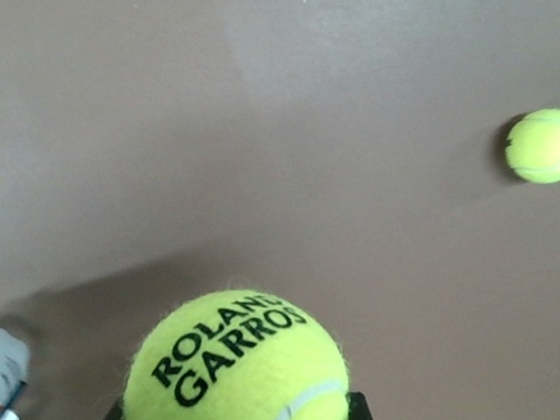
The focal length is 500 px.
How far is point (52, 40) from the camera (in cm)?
45.3
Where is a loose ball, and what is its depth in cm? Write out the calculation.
Location: (546, 144)
Edges: (545, 109), (545, 184)
Apparent span = 184 − 109 = 75 px
True span ≈ 6.8 cm
Distance = focal length × true span ÷ apparent span = 500 × 6.8 ÷ 75 = 45.3 cm
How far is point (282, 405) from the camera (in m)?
0.123
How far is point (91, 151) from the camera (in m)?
0.484
